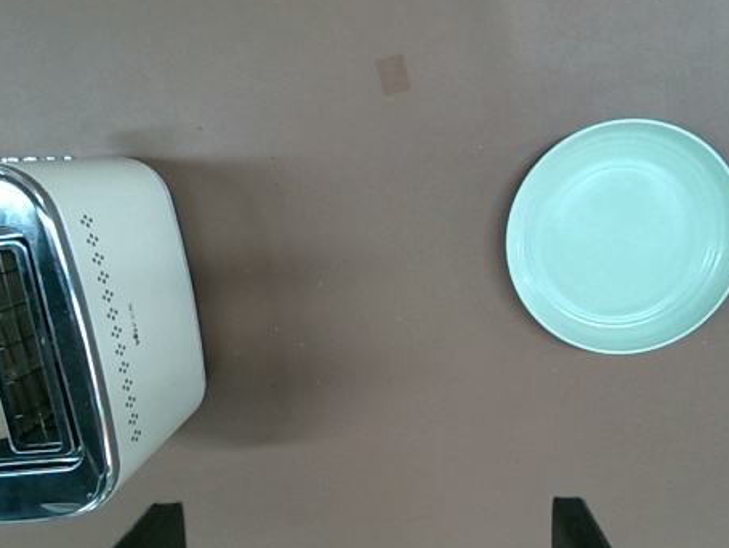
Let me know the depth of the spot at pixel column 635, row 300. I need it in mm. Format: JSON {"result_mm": 526}
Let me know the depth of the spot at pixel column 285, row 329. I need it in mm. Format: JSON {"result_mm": 585}
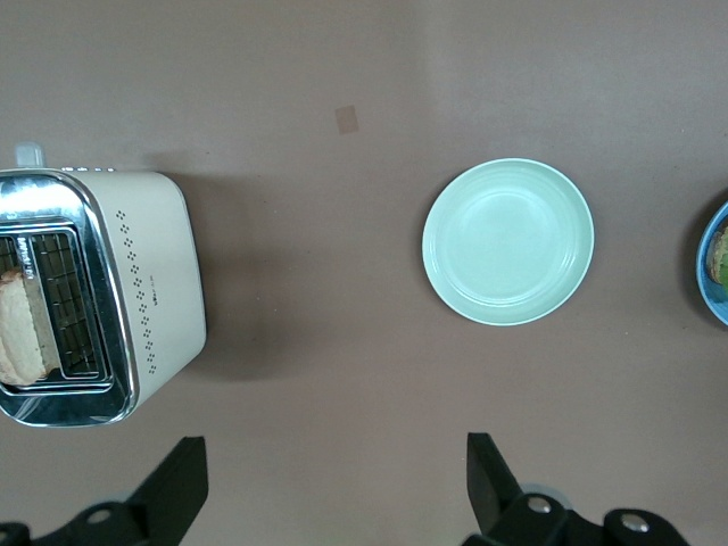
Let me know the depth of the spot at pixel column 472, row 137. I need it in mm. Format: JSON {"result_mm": 514}
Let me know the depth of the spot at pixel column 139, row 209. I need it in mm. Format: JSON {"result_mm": 444}
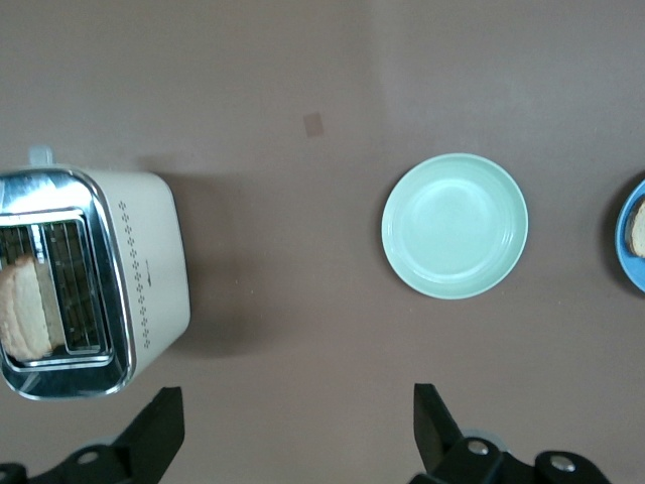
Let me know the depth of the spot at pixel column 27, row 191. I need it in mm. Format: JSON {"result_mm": 384}
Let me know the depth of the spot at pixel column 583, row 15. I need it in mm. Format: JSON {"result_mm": 504}
